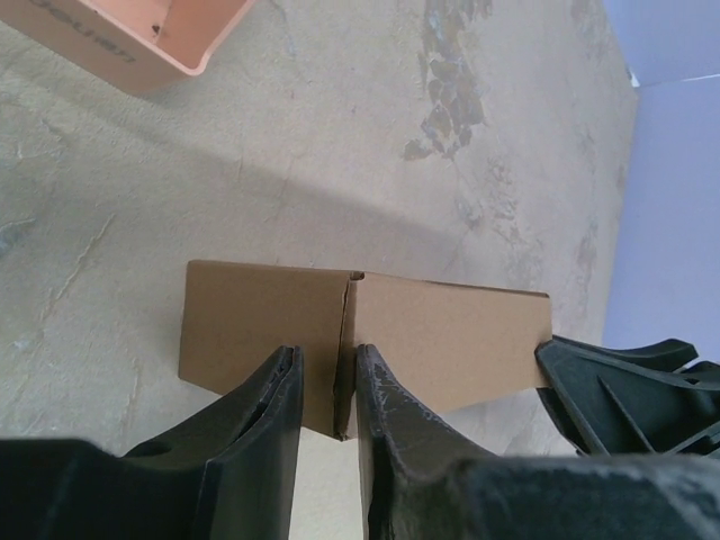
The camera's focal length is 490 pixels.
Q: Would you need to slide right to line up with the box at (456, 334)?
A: Yes
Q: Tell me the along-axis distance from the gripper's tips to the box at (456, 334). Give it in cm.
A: 3.4cm
